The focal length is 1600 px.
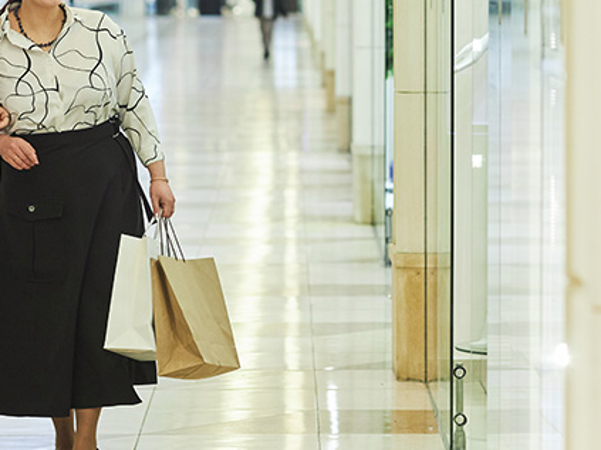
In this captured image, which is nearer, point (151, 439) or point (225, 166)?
point (151, 439)

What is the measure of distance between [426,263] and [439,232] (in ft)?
0.44

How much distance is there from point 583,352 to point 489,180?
1.62m

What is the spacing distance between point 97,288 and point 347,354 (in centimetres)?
211

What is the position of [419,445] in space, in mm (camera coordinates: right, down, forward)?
(392, 721, 5263)

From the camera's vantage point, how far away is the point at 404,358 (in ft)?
20.1

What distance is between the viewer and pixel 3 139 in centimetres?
455

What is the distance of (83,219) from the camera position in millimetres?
4628

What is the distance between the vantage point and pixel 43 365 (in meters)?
4.64

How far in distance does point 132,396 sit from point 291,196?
265 inches

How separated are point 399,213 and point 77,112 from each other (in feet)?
5.99

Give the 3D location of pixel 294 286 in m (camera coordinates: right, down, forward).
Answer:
(-0.03, 0.31, 8.14)

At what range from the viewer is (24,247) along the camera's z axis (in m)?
4.65

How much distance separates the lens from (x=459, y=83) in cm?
475

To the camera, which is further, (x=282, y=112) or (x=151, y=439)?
(x=282, y=112)

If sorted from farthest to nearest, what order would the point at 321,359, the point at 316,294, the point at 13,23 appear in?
the point at 316,294
the point at 321,359
the point at 13,23

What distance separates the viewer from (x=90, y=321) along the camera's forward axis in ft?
15.4

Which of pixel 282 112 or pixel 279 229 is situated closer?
pixel 279 229

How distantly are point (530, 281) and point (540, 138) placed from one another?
0.32m

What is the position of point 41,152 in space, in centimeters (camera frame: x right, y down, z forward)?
(-74, -21, 462)

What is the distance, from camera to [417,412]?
5686 mm

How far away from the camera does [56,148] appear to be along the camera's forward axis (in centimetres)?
462

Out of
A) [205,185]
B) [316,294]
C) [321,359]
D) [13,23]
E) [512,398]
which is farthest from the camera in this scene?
[205,185]
